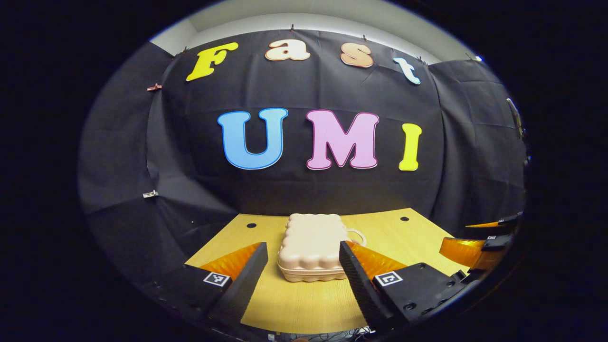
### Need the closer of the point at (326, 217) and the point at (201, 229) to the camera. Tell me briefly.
The point at (326, 217), it seems.

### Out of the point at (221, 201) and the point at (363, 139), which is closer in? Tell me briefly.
I'd say the point at (363, 139).

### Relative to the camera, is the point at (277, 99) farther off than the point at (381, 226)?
No

